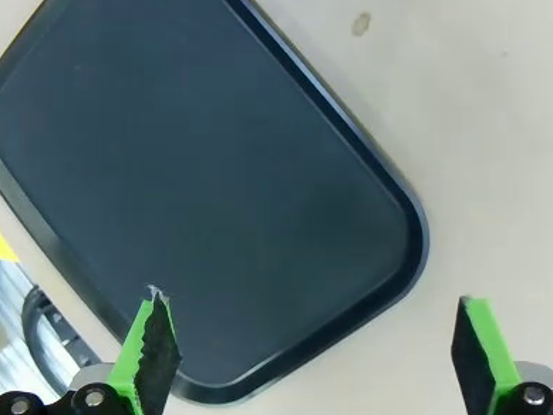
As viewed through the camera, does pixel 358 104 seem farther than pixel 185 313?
No

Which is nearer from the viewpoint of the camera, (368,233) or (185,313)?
(368,233)

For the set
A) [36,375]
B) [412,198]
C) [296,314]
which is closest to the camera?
[412,198]

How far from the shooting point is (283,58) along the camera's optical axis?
1.083 feet

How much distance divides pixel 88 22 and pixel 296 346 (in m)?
0.292

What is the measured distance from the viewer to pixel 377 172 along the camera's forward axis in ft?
1.108

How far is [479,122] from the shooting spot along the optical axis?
1.053ft

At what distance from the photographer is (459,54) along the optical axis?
0.312m

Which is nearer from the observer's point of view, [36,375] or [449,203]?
[449,203]

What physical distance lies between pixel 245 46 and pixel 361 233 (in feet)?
0.495

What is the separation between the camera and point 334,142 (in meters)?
0.341

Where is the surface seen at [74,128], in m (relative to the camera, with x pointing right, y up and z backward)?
(-0.159, 0.059, -0.380)

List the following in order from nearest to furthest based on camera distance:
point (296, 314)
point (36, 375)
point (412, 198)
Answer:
point (412, 198) < point (296, 314) < point (36, 375)

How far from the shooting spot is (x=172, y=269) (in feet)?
1.291

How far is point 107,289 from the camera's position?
1.360ft

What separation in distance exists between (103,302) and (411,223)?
25.9 centimetres

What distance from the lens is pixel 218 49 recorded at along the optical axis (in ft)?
1.113

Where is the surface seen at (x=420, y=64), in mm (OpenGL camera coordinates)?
(94, 93, -319)

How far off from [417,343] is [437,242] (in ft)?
0.272

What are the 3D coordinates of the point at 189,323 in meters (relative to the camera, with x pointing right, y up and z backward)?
(-0.070, -0.093, -0.403)

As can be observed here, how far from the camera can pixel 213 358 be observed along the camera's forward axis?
40.7 cm

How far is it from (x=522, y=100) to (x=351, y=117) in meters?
0.116

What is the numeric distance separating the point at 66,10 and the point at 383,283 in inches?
12.40
